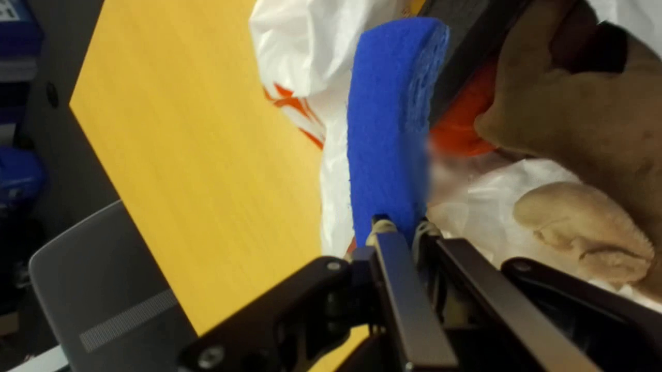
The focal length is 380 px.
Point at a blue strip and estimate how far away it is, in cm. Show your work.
Position in the image: (385, 119)
Endpoints: (348, 126), (426, 136)
Size in pixels = √((426 − 348)² + (136 − 126)²) = 79 px
Actual size ≈ 3.4 cm
Distance = focal length × actual size / size in pixels = 380 × 3.4 / 79 = 16.4 cm
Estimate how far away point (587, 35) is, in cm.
22.1
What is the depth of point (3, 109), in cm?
362.8
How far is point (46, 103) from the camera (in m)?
3.477
